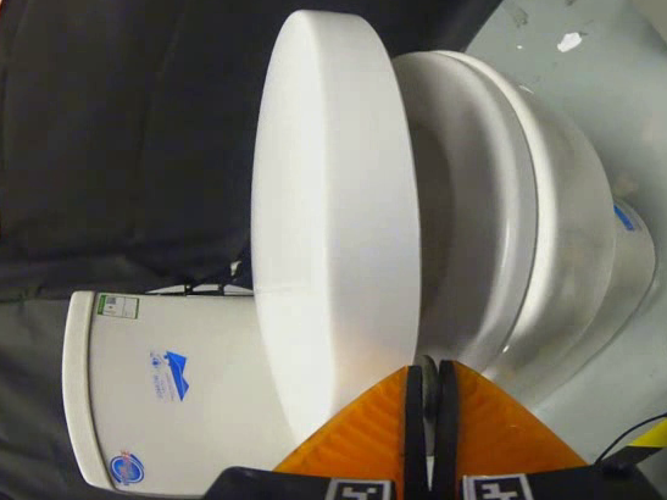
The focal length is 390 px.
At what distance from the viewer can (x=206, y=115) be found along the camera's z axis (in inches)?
36.24

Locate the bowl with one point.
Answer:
(583, 248)

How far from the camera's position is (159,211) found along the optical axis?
108.0 centimetres

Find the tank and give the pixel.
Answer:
[162,388]

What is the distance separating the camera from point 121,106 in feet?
2.652

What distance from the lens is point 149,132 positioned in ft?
2.933

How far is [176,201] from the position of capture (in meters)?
1.079

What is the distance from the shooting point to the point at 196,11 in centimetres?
70.1

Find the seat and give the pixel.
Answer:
(510, 187)

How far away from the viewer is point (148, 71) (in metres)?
0.772

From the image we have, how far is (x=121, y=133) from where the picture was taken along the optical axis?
861 mm
